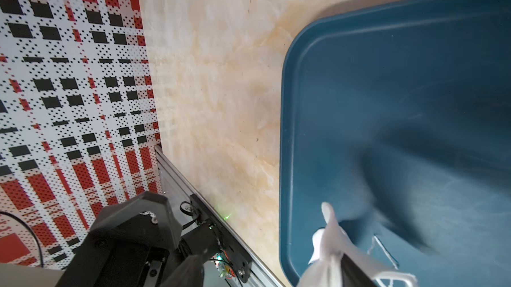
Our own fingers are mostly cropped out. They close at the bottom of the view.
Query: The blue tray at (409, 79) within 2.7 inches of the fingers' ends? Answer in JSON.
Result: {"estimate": false}
